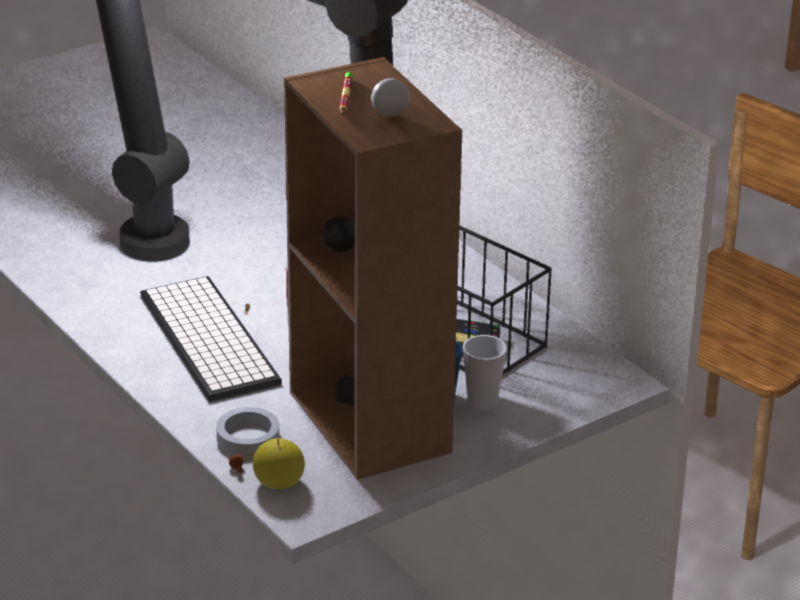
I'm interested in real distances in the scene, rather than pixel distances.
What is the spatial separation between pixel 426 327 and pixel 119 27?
2.821 feet

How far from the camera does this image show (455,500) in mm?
4433

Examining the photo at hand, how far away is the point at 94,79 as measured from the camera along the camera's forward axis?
4.605 metres

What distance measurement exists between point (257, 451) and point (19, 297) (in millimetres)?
738

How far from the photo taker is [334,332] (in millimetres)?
3601

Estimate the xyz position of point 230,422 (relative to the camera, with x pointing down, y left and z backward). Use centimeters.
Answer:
(19.9, 27.6, -353.9)

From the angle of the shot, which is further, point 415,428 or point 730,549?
point 730,549

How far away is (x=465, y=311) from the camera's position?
3855mm

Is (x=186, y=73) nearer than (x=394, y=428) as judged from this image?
No

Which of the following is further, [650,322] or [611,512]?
[611,512]

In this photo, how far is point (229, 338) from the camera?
3.741m

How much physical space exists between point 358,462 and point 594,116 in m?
0.722

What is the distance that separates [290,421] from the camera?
3.566 m

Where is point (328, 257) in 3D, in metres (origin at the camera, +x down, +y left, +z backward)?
(-0.067, 0.113, -3.431)

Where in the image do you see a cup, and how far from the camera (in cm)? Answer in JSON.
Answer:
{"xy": [483, 370], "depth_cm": 354.8}

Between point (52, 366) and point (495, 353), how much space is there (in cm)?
202.8

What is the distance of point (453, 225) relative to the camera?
3266mm

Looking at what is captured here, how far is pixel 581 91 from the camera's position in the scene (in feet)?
11.986
